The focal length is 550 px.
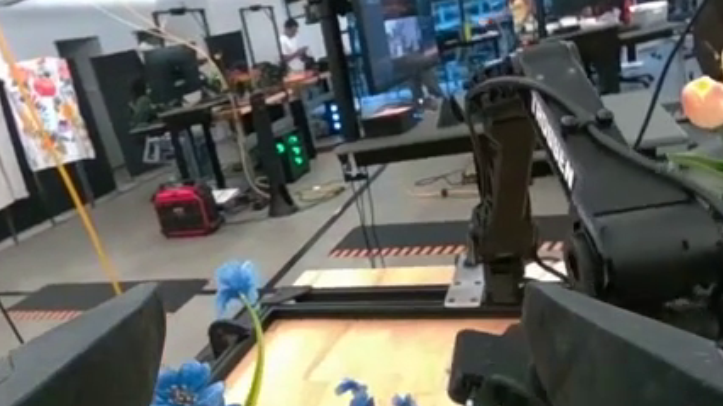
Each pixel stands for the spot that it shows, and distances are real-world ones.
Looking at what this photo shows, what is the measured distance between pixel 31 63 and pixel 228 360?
5.672 metres

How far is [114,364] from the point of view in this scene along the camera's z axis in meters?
0.078

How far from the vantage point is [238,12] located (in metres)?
5.702

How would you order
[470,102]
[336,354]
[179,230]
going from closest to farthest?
1. [470,102]
2. [336,354]
3. [179,230]

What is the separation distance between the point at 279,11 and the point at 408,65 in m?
4.707

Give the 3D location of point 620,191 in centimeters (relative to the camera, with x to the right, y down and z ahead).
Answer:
(15.2, -0.7, 34.0)

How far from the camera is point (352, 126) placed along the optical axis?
4.903 ft

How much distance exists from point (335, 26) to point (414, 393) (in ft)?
3.417

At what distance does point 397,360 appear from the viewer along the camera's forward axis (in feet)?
2.410

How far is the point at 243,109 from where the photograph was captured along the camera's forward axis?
4.613m

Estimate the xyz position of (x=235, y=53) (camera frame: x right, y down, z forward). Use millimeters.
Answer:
(-1263, -1480, 5369)

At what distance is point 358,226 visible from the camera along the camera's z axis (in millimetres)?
3839

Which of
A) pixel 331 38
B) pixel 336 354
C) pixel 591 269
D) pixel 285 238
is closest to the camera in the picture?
pixel 591 269

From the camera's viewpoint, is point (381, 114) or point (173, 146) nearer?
point (381, 114)

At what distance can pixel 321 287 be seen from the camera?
0.961 meters

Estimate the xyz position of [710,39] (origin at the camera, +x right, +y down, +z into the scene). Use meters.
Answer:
(1.988, -0.935, 3.359)

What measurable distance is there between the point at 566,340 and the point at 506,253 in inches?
26.47

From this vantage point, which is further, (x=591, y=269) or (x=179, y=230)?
(x=179, y=230)

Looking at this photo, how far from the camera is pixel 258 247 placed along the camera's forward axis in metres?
3.843

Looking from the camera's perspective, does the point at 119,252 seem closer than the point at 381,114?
No

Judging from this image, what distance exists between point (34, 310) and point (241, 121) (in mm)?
2325

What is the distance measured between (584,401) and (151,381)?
75 mm

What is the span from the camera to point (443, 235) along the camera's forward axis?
335.2cm
